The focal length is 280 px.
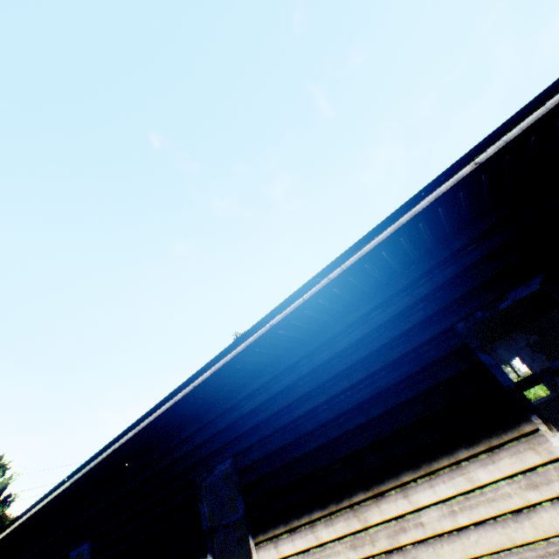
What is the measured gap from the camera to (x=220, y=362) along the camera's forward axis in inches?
148

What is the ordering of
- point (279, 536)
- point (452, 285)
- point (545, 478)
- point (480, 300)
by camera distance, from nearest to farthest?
point (545, 478)
point (480, 300)
point (452, 285)
point (279, 536)

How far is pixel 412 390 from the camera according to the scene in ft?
11.1

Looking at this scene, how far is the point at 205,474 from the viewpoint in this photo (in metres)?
4.93

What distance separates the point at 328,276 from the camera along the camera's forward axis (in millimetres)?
3105

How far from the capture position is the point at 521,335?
10469 mm

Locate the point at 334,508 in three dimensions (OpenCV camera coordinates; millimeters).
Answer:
(690, 2900, 3535)

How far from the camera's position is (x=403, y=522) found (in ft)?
10.1

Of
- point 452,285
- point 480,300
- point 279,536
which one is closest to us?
point 480,300

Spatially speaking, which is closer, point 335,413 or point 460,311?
point 460,311

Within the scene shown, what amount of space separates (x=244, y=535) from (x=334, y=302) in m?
7.00

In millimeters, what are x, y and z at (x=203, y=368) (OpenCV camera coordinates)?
(-1032, 1211, 3816)

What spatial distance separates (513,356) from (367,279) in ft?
35.0

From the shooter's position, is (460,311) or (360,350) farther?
(360,350)

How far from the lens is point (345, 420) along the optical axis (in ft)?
12.3

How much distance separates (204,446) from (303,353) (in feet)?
8.81

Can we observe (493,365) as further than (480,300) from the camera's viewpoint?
No

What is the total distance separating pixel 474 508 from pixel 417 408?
0.97 metres

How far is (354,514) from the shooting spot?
133 inches

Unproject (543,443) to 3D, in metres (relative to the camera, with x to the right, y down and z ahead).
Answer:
(2.47, 1.53, 2.61)

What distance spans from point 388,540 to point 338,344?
2.22 m

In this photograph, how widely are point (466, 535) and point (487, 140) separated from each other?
3.74 metres

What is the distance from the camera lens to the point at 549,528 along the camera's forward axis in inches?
96.3
